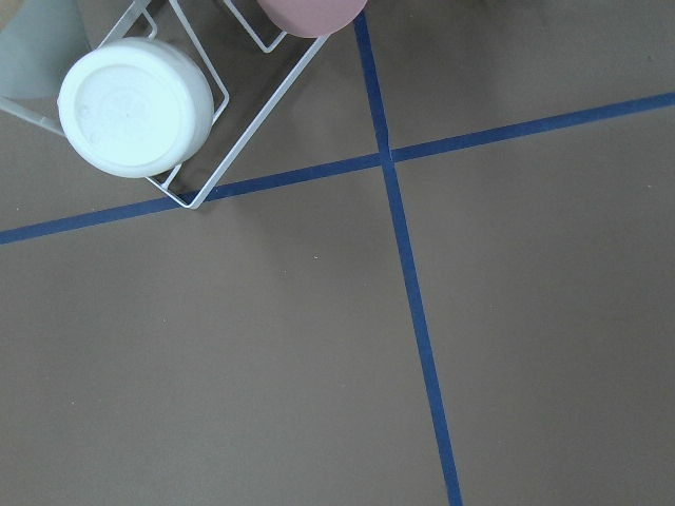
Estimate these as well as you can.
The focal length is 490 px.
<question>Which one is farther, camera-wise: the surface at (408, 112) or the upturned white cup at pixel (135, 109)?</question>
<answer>The surface at (408, 112).</answer>
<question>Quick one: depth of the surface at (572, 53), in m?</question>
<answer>0.362 meters.</answer>
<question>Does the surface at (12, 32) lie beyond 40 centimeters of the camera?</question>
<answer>No.</answer>
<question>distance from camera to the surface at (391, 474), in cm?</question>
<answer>37.3 centimeters.</answer>
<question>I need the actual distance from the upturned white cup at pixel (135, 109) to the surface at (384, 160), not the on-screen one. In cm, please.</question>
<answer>19.7 centimeters.</answer>
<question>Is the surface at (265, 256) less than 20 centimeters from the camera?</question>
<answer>No.</answer>
